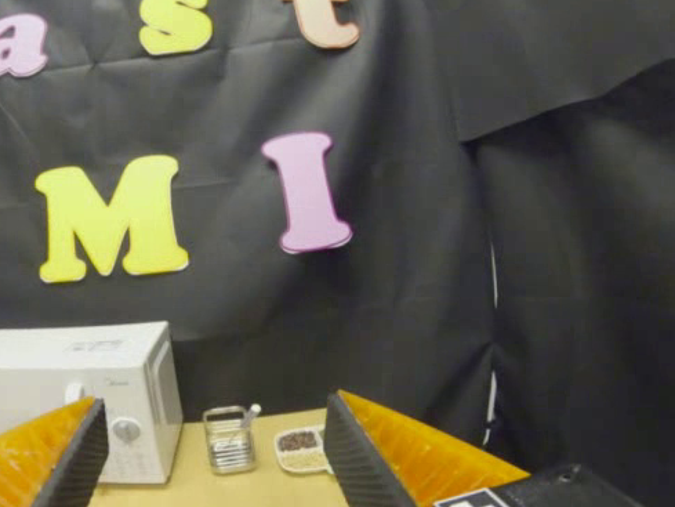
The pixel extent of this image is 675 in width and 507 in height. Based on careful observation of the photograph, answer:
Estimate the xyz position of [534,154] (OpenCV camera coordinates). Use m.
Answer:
(0.446, -0.226, 0.883)

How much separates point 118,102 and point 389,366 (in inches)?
38.08

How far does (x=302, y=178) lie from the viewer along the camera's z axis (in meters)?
0.973

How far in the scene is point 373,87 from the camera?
1023mm

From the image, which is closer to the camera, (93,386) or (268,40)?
(93,386)

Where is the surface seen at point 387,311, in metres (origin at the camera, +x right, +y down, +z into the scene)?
(0.123, 0.154, 1.051)

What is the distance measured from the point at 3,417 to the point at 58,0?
45.05 inches

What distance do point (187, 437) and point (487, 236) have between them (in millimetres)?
861

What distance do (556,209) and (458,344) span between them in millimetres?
446

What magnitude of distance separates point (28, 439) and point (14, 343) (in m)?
0.702

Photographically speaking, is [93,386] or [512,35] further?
[512,35]

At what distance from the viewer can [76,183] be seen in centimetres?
85.8

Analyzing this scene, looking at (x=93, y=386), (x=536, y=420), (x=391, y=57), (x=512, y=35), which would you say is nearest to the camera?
(x=93, y=386)

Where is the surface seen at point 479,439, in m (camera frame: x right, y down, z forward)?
(0.446, 0.586, 1.131)

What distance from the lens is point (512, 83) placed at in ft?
2.853

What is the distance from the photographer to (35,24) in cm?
80.6

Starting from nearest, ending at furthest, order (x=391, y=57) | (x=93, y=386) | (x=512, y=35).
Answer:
(x=93, y=386), (x=512, y=35), (x=391, y=57)

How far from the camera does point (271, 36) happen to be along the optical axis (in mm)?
983

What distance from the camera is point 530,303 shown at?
0.967 m

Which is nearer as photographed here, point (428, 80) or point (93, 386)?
point (93, 386)

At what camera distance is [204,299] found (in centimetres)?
91.9

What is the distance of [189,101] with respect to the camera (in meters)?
0.940

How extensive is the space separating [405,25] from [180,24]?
1.988ft
